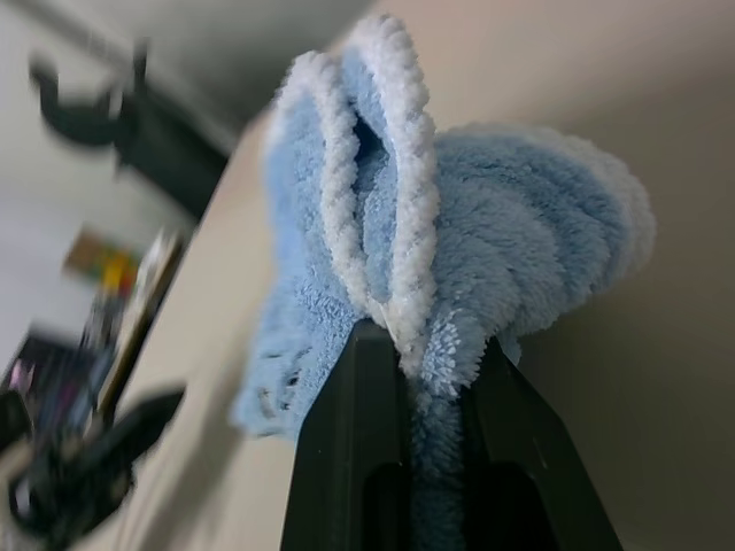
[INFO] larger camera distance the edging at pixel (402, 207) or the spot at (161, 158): The spot at (161, 158)
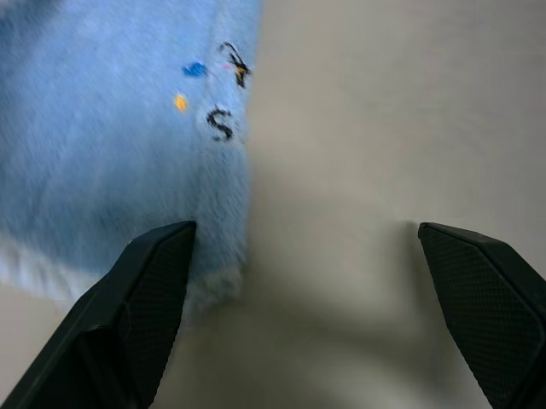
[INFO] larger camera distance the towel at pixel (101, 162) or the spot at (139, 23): The spot at (139, 23)
